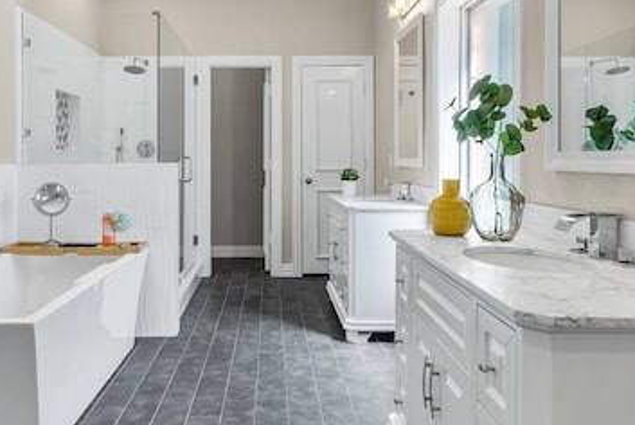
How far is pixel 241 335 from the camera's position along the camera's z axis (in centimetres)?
365

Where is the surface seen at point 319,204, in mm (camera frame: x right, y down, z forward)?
(8, -84, 5333)

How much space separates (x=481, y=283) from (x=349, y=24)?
14.1ft

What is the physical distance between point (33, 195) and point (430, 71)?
2.49 metres

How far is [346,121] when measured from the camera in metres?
5.27

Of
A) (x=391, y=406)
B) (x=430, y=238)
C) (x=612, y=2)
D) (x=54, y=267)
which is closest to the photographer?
(x=612, y=2)

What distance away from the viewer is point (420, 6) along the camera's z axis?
366 cm

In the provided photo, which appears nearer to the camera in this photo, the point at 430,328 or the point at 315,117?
the point at 430,328

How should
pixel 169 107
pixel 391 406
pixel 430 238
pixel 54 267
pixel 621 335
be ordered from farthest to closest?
pixel 169 107
pixel 54 267
pixel 391 406
pixel 430 238
pixel 621 335

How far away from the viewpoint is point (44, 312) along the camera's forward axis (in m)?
2.03

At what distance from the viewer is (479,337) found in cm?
131

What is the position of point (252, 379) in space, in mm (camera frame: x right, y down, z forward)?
(-322, 800, 2965)

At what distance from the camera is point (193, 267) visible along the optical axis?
4787 mm

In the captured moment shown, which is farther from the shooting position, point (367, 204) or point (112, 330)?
point (367, 204)

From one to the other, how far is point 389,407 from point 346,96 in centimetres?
318

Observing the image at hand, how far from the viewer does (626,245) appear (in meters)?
1.60

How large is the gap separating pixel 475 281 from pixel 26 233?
121 inches

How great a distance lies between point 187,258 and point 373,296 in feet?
5.69

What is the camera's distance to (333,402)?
2720 millimetres

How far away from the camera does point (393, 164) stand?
4.59m

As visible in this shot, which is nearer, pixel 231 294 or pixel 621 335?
pixel 621 335

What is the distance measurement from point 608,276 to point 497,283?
30cm

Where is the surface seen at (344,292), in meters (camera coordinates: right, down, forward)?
(0.16, 0.49, 3.82)
